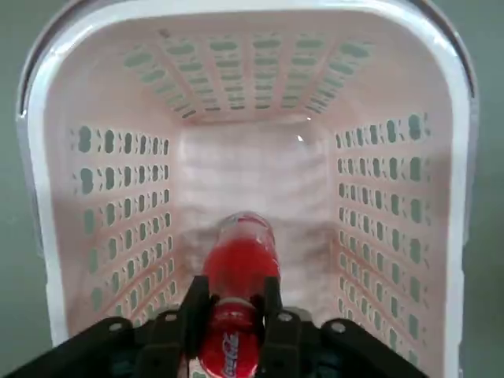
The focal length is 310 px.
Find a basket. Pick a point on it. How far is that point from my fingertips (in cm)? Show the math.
Where the fingertips would meet: at (237, 292), depth ≈ 15.6 cm
Basket: at (324, 118), depth ≈ 28.4 cm
Forward = object depth − fingertip depth = 28.4 − 15.6 = 12.8 cm
Right of the fingertips ≈ 7.5 cm
Down from the fingertips ≈ -12.0 cm
Distance = √(forward² + right² + down²) = √(12.8² + 7.5² + (-12.0)²) = 19.1 cm
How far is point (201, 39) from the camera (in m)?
0.14
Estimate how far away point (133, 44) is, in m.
0.14
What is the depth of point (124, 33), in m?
0.13
